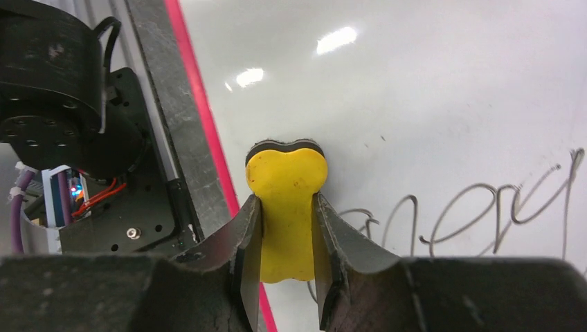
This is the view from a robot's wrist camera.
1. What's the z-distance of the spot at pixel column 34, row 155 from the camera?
7.6 inches
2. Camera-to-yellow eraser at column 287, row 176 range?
5.4 inches
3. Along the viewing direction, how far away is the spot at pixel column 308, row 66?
5.8 inches
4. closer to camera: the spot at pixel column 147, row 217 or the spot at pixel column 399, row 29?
The spot at pixel column 399, row 29
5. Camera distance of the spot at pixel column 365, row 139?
6.3 inches
